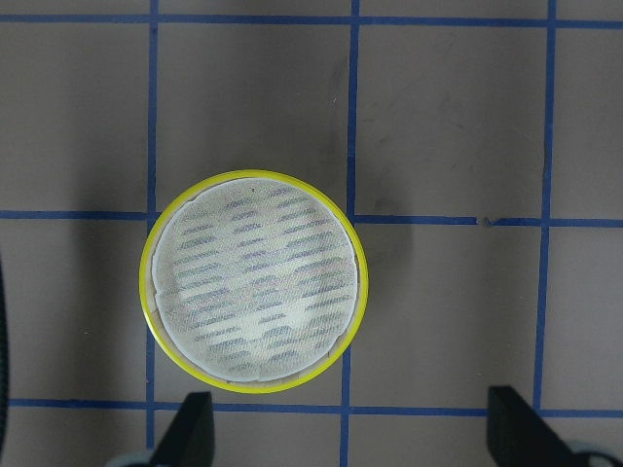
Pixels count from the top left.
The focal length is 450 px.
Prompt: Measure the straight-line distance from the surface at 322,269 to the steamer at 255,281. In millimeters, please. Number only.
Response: 71

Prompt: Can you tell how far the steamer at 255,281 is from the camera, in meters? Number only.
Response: 0.470

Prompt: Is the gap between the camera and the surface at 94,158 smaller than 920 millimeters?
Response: yes

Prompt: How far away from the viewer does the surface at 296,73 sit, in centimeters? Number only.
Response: 54.4

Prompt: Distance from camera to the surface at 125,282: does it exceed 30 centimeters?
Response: yes

